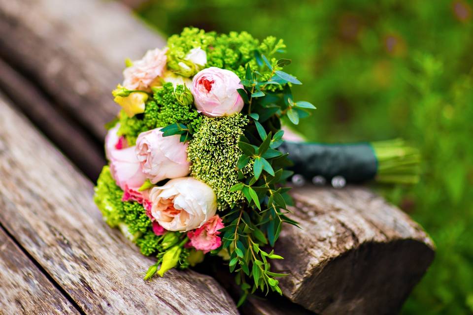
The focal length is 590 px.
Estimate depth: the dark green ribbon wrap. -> About 0.657 m.
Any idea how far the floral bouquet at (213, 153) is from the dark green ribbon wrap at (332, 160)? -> About 0.201 m.
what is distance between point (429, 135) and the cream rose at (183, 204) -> About 0.422 m.
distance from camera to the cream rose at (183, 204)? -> About 0.479 m.
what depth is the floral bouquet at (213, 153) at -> About 0.502 m.
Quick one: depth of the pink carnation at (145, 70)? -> About 0.530 m.
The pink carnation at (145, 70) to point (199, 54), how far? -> About 0.051 m.
